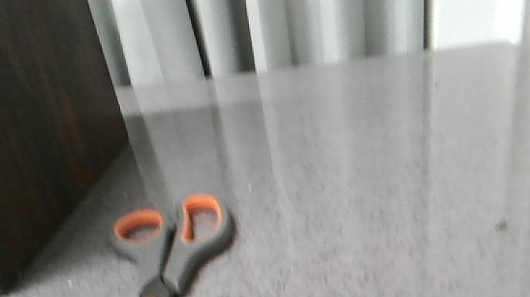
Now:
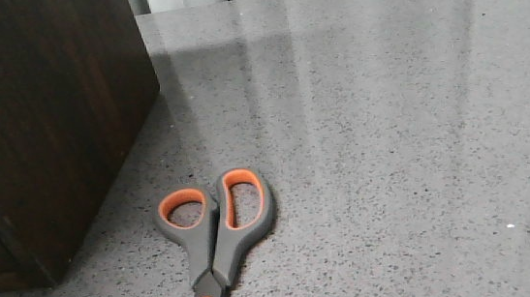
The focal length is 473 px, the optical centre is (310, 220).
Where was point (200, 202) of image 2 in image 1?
[157, 223]
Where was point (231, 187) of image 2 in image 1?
[190, 210]
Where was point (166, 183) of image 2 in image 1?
[125, 211]
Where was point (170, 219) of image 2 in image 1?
[125, 238]
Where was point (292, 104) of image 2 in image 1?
[257, 150]
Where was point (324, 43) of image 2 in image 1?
[291, 106]
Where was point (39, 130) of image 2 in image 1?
out of view
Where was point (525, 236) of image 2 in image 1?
[476, 246]
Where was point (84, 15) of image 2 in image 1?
[60, 55]
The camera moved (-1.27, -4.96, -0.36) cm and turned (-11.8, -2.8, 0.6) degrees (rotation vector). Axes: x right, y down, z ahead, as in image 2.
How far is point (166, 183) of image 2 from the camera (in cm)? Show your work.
Same point in image 1: (125, 211)
Lens distortion: small
Without the rotation = (125, 211) rotated by (11.8, 2.8, -0.6) degrees = (146, 115)
Shift in y = 115 − 183 = -68 px
Pixels from centre = 115 − 220 = -105 px
Depth = (focal length × move down − pixels from centre × move ahead) ÷ shift = (473 × (-4.96) − (-105) × (-0.36)) ÷ (-68) = (-2346.08 − 37.8) ÷ (-68) = -2383.88 ÷ (-68) = 35.1 cm
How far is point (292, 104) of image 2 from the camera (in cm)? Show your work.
Same point in image 1: (257, 150)
Lens distortion: small
Without the rotation = (257, 150) rotated by (11.8, 2.8, -0.6) degrees = (277, 47)
Shift in y = 47 − 104 = -57 px
Pixels from centre = 47 − 220 = -173 px
Depth = (focal length × move down − pixels from centre × move ahead) ÷ shift = (473 × (-4.96) − (-173) × (-0.36)) ÷ (-57) = (-2346.08 − 62.28) ÷ (-57) = -2408.36 ÷ (-57) = 42.3 cm
